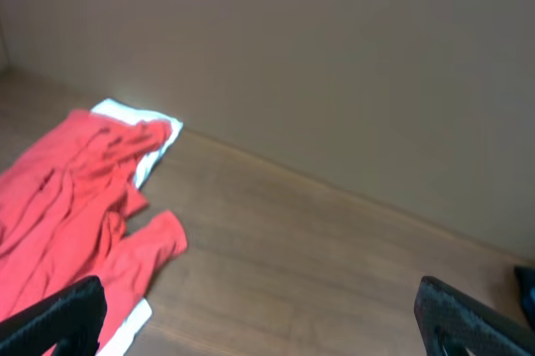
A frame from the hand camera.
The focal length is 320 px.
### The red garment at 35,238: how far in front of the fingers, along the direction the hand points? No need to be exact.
25 cm.

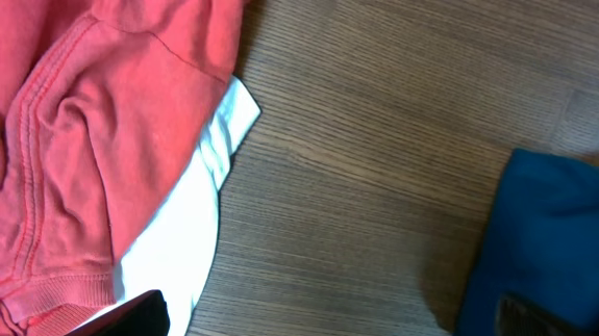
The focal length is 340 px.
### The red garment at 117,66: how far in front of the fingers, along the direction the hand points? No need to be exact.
11 cm.

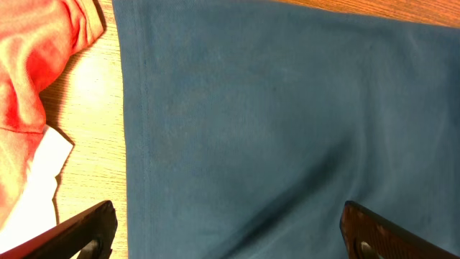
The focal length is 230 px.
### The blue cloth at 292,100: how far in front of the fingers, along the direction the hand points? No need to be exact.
15 cm.

